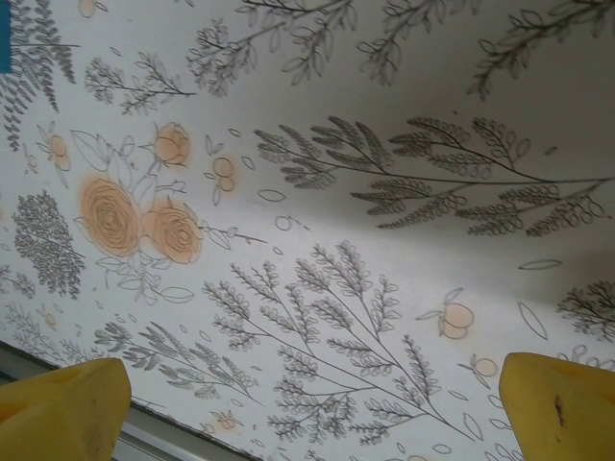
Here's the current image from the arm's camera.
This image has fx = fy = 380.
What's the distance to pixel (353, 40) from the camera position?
About 11.3 centimeters.

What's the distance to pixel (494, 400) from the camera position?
About 12.9 centimeters.

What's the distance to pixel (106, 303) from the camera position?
About 20.3 centimeters.

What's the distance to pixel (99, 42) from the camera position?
About 15.3 centimeters.

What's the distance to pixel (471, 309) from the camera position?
About 12.2 centimeters.

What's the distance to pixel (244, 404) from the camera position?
About 18.1 centimeters.

